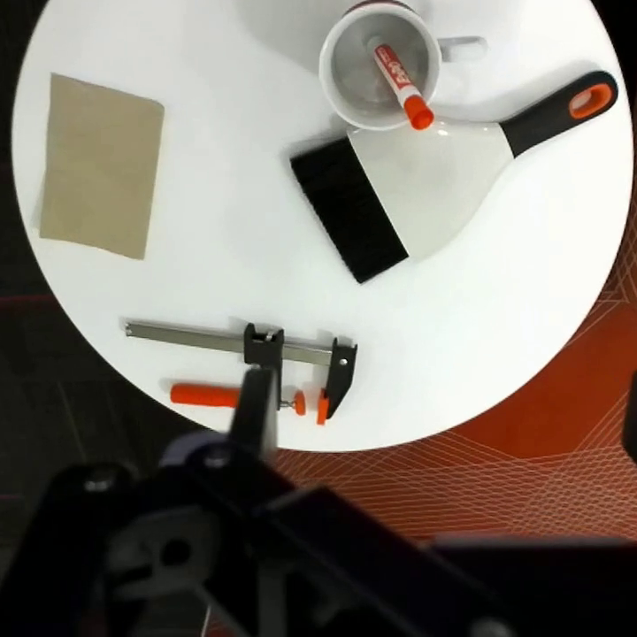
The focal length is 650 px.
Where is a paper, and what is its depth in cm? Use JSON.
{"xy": [100, 167], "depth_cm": 62.3}
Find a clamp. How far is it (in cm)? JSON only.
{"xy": [263, 346], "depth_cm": 69.6}
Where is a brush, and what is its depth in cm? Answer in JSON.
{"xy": [434, 188], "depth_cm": 60.5}
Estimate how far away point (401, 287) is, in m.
0.69
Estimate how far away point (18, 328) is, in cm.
149.6
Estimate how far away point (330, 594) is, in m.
0.08
